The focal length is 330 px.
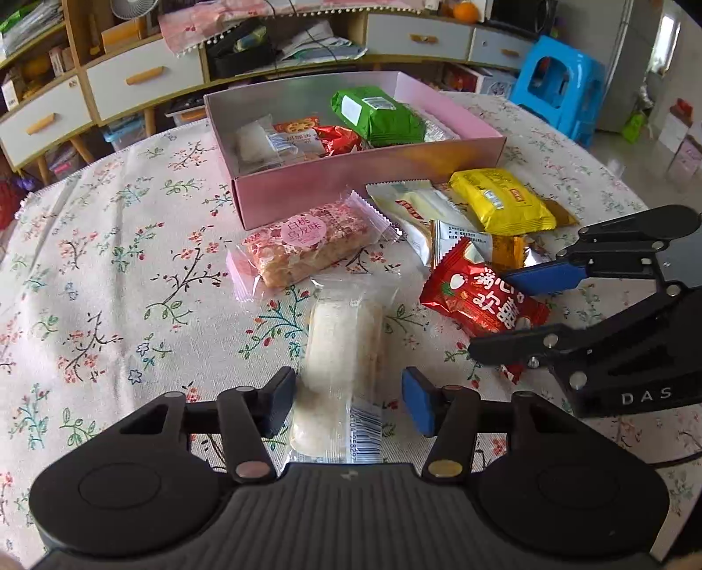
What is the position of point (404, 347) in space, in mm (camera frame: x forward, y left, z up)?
(175, -31, -27)

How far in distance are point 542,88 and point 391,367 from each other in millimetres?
1744

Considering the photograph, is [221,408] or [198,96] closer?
[221,408]

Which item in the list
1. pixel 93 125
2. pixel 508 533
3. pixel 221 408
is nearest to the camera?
pixel 508 533

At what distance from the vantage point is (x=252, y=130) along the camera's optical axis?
0.259 m

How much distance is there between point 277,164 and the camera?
8.84 inches

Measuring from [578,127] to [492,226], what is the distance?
4.336ft

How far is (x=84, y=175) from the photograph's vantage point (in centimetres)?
27.4

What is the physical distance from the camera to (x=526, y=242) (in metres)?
0.206

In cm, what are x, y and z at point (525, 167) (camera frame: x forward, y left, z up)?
(30.8, -20.0, 14.7)

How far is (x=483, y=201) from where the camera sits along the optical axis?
22.2 cm

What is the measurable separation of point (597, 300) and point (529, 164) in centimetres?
19.1

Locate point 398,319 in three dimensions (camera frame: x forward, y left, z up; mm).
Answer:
(184, -28, -12)

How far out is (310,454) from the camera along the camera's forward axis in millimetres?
132

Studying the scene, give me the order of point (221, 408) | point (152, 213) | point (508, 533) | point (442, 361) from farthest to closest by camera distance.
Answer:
point (152, 213) → point (442, 361) → point (221, 408) → point (508, 533)

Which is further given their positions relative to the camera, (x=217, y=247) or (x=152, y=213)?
(x=152, y=213)

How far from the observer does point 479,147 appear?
25.1cm

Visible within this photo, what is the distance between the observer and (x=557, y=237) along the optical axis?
9.57 inches

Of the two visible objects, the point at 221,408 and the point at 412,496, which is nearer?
the point at 412,496

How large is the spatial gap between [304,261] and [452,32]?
1.292m

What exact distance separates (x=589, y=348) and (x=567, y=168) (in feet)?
1.150

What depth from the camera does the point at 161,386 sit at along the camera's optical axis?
155mm

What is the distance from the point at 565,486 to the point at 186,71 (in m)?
1.110
